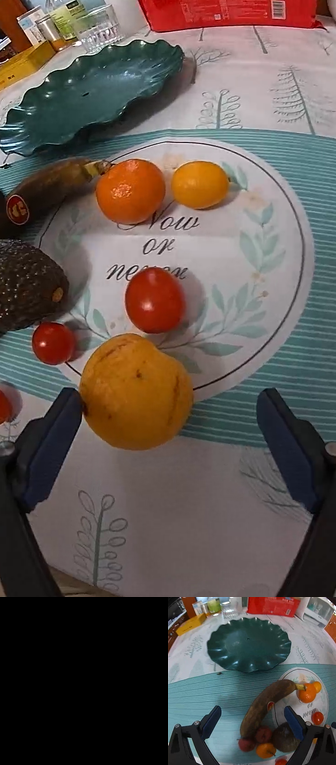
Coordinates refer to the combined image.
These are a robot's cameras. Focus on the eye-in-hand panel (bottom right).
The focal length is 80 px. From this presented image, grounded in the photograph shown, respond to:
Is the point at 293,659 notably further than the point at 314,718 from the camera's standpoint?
Yes

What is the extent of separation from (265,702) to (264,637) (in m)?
0.192

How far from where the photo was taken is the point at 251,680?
0.581ft

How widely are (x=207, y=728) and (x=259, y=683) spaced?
0.137 metres

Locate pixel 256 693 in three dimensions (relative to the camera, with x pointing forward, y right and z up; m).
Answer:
(0.168, 0.008, -0.026)

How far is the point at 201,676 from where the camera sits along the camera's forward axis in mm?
177

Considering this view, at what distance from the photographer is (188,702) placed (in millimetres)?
152

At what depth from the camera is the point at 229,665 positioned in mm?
162

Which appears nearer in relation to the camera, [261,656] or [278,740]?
[278,740]

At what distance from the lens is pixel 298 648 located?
8.72 inches

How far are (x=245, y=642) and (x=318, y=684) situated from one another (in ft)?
0.746

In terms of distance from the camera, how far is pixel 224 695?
164 millimetres

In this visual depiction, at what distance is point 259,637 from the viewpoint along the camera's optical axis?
21.7cm

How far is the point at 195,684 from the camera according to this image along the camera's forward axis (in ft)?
0.556

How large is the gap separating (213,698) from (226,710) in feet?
0.139

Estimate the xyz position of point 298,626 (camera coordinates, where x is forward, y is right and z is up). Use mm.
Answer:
(287, 242, 287)
